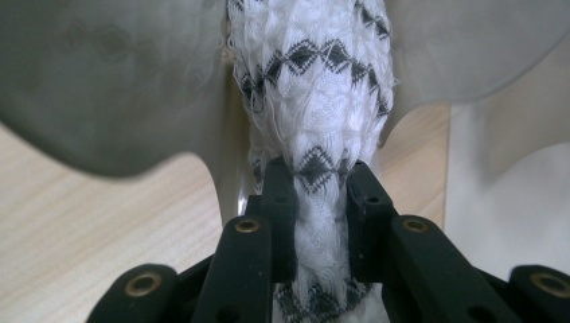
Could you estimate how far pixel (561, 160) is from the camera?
19.4 cm
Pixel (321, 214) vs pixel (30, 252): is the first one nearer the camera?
yep
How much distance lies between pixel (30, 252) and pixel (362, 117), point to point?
16.5 cm
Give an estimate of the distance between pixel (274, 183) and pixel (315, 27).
4.8 cm
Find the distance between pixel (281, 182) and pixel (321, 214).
1.5 cm
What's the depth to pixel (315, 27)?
8.8 cm
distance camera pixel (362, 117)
9.1 cm
